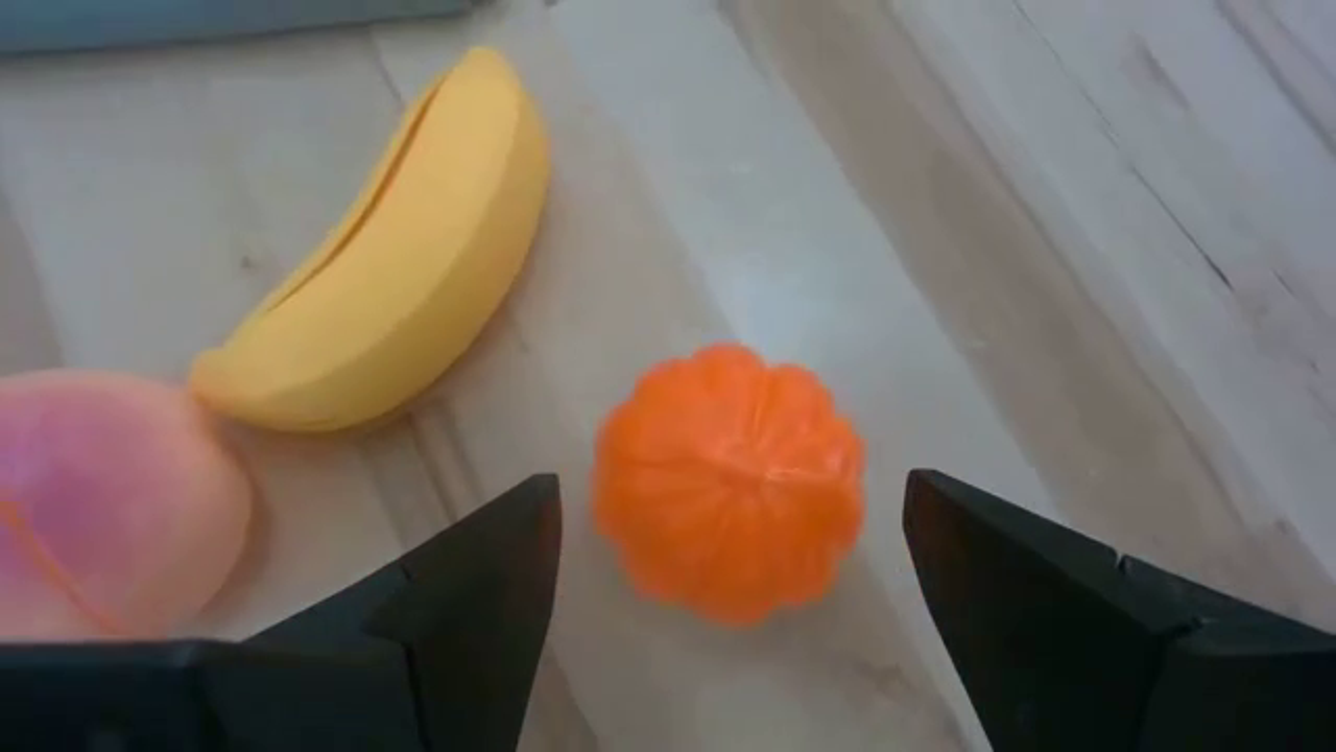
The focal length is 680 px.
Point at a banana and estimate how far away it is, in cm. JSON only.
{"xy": [345, 343], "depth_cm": 12.5}
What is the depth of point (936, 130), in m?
0.168
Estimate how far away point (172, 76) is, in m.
0.170
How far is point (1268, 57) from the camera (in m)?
0.173
